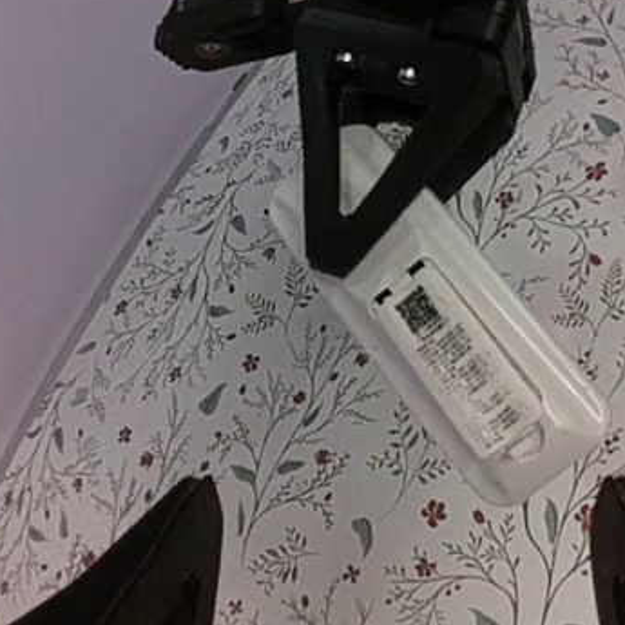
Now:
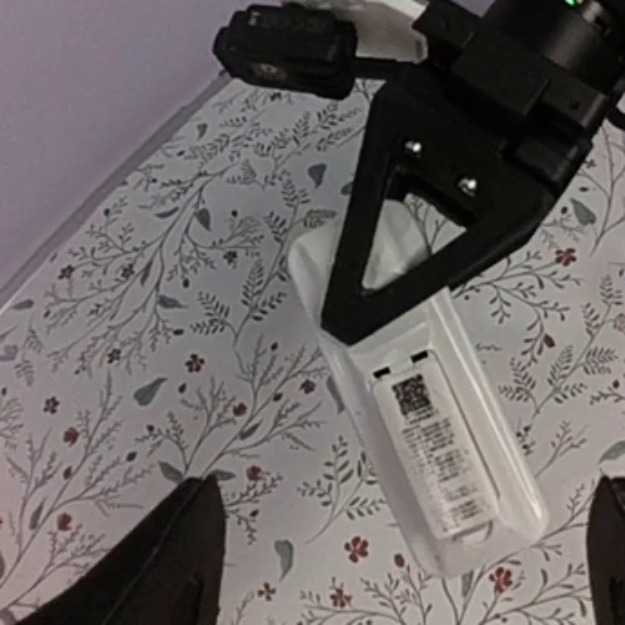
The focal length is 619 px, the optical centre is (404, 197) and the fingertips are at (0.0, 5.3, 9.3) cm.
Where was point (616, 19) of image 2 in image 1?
out of view
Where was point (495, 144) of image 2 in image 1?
[421, 26]
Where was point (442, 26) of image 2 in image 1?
out of view
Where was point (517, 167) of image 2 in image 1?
[446, 40]
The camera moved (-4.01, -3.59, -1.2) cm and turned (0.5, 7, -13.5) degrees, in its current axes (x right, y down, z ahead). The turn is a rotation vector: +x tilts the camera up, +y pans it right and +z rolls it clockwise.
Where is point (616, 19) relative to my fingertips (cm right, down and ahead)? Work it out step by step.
In image 1: out of view, so can't triangulate
Estimated depth ~ 20.8 cm
Right of the camera ~ 7.7 cm
Down from the camera ~ -6.4 cm
From the fingertips = (right, down, depth) - fingertips = (7.7, -6.4, 20.8) - (0.0, 5.3, 9.3) = (7.7, -11.7, 11.5) cm
Is that point where the fingertips would close? no
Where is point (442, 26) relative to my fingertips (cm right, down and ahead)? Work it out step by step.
In image 1: out of view, so can't triangulate
Estimated depth ~ 18.1 cm
Right of the camera = (x - centre x) * depth / focal length = (442 - 404) * 18.1 / 619 = 1.1 cm
Down from the camera = (y - centre y) * depth / focal length = (26 - 197) * 18.1 / 619 = -5.0 cm
From the fingertips = (right, down, depth) - fingertips = (1.1, -5.0, 18.1) - (0.0, 5.3, 9.3) = (1.1, -10.3, 8.8) cm
Is that point where the fingertips would close? no
